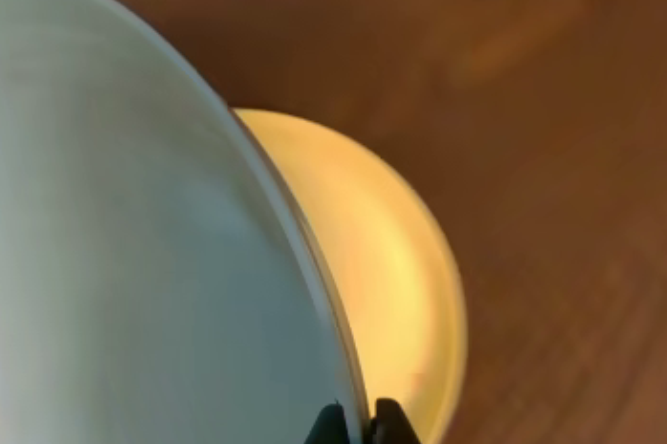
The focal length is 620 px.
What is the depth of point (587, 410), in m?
0.257
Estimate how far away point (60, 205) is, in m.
0.134
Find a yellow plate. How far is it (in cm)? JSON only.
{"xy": [396, 284], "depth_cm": 26.8}
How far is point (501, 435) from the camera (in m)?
0.251
